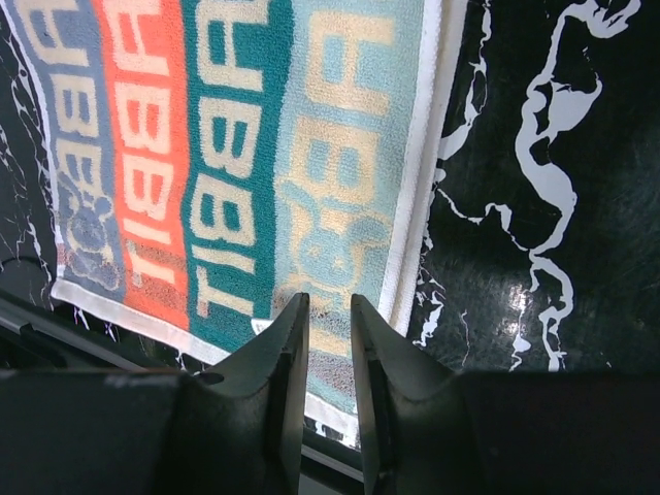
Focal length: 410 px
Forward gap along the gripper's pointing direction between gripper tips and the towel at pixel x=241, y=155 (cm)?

8.5

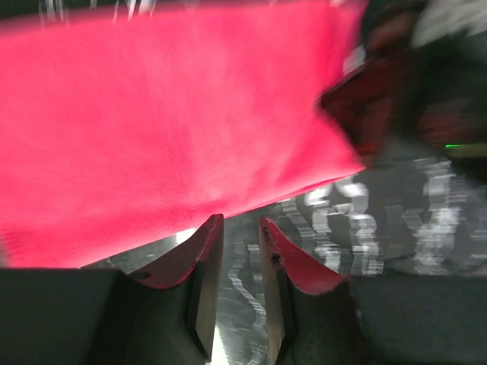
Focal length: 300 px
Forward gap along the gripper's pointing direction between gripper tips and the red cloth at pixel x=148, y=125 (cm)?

8.6

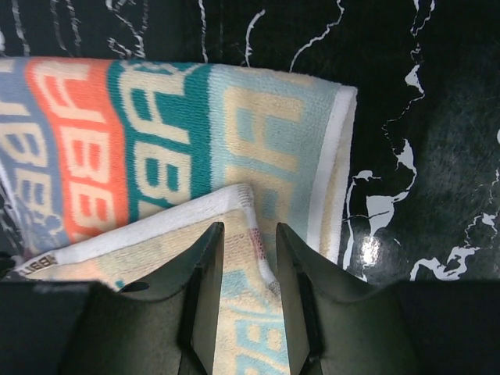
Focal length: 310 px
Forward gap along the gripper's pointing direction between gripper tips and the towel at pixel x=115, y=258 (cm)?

1.4

